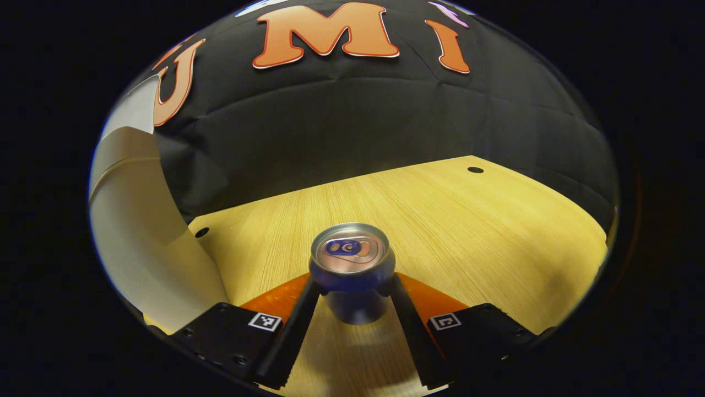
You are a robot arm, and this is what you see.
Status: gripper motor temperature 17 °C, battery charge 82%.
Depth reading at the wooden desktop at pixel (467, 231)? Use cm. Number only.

24.6

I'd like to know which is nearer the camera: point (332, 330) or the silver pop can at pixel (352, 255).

silver pop can at pixel (352, 255)

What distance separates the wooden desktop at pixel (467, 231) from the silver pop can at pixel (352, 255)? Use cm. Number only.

23.4

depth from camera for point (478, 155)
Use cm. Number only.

55.0

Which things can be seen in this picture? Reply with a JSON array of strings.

["drink can", "gripper fingers", "wooden table", "black cloth backdrop", "orange letters", "square black-and-white markers"]

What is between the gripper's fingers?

A drink can

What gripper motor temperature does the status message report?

The gripper motor temperature is reported as 17 °C.

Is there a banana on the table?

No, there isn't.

